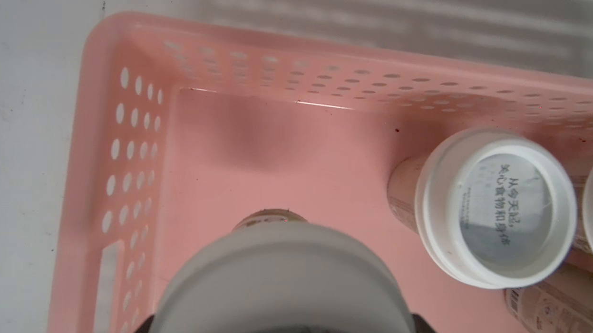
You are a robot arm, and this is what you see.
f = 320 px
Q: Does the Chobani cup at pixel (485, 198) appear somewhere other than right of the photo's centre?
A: no
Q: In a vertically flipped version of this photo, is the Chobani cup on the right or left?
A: right
